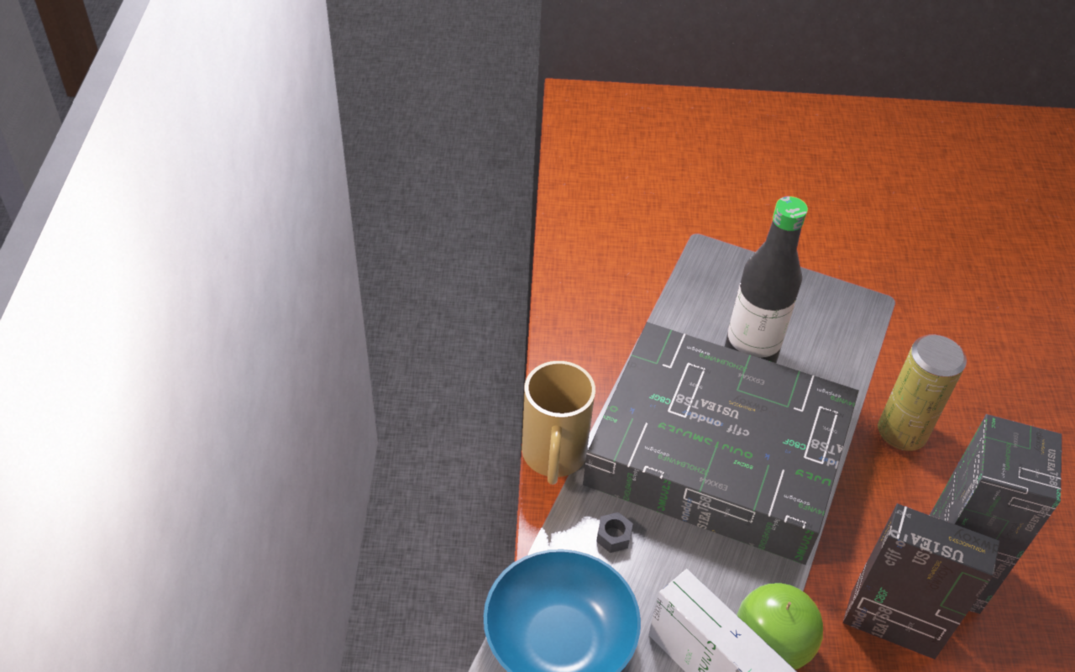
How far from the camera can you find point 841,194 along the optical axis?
1.460m

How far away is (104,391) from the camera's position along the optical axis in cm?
82.4

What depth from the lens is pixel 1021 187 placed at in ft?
4.860

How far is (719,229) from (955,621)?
0.580 metres

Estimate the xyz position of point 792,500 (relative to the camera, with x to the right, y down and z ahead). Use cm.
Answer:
(24.2, 15.6, 108.3)

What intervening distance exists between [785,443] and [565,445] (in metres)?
0.218

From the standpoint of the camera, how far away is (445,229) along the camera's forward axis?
2.727m

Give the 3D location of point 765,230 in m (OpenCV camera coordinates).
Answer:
(0.282, -0.131, 1.411)

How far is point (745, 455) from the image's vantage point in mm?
1114

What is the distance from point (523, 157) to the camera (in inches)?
114.54

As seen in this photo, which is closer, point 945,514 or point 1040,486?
point 1040,486

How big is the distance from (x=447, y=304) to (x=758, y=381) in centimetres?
146.6

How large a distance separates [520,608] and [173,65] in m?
0.565

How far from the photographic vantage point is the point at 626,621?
3.402 feet

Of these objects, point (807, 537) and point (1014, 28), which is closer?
point (807, 537)

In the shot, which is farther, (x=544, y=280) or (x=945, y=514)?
(x=544, y=280)

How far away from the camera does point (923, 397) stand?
1128 mm
